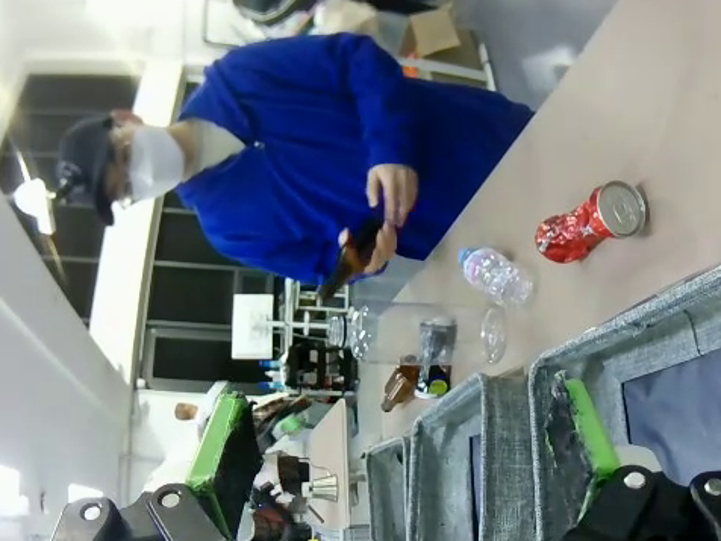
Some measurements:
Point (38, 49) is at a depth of 429.4 centimetres.
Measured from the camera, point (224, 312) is 654.9 centimetres away.
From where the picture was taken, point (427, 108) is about 104.1 centimetres away.
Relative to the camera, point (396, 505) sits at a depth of 103.2 centimetres.
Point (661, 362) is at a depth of 40.8 centimetres.
